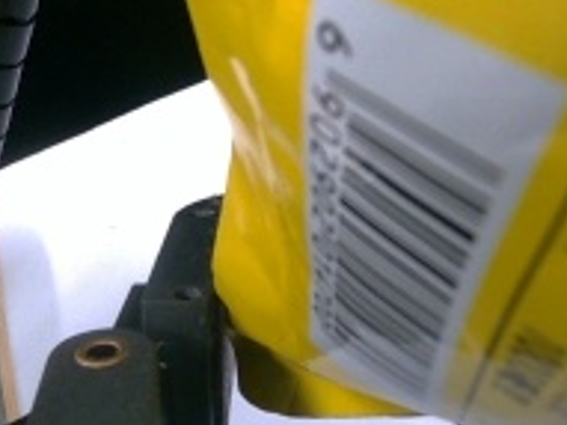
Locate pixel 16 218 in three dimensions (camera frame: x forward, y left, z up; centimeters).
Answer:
(33.1, 13.8, -0.3)

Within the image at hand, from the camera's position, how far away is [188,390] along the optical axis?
0.082 metres

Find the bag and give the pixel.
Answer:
[541,84]

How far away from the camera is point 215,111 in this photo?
1.170 feet

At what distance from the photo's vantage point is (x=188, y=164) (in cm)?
33.0

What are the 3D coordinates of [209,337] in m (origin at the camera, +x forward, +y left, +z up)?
(0.081, 0.009, -0.016)

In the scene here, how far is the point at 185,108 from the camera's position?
0.366 m

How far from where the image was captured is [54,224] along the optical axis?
0.322 m

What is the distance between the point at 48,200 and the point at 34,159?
4.3 cm

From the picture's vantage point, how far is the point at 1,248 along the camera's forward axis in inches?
12.53

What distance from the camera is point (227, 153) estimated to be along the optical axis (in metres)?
0.328

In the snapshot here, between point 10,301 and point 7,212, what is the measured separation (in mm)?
63

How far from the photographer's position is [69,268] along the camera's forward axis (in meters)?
0.297
